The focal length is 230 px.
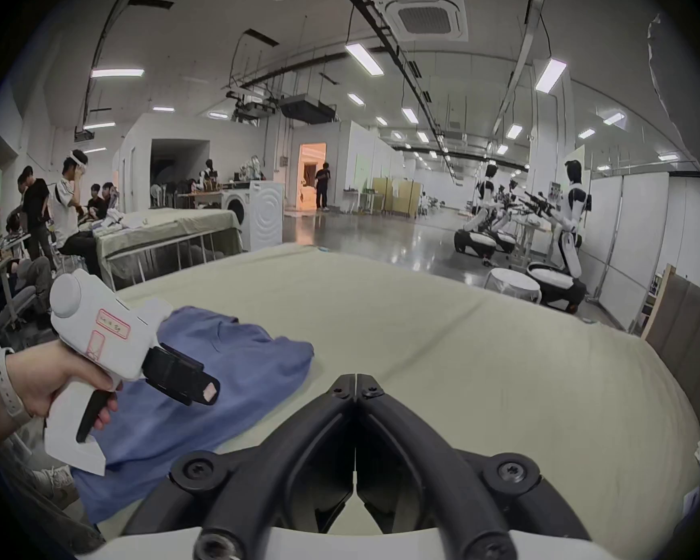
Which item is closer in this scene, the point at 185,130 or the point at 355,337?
the point at 355,337

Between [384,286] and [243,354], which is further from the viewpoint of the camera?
[384,286]

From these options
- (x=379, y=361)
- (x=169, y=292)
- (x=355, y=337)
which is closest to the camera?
(x=379, y=361)

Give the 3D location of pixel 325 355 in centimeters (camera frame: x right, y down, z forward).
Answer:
(-4.7, 14.5, 42.4)

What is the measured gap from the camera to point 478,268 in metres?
2.792

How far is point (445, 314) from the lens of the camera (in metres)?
0.612

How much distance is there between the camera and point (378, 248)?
131.75 inches

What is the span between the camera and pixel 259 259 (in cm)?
94.7

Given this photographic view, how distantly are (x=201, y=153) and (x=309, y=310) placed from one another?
7620 millimetres

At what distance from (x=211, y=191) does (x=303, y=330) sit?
2.885m

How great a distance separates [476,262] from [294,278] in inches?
121.64

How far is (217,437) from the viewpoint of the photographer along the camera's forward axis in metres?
0.225

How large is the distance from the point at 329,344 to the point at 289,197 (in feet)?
26.699

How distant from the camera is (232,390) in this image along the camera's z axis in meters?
0.283

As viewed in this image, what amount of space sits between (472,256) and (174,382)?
3.917 m

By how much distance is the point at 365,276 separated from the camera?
84.5 centimetres

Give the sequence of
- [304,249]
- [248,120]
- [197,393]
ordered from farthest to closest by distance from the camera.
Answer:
1. [248,120]
2. [304,249]
3. [197,393]

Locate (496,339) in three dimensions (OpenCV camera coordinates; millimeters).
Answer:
(375, 155, 496)

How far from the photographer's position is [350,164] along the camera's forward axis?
6604mm

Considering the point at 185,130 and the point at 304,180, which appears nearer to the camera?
the point at 185,130

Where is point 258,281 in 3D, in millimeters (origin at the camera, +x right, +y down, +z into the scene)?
(-308, 4, 732)

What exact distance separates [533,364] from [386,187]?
7924 mm

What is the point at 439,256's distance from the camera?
10.504 ft
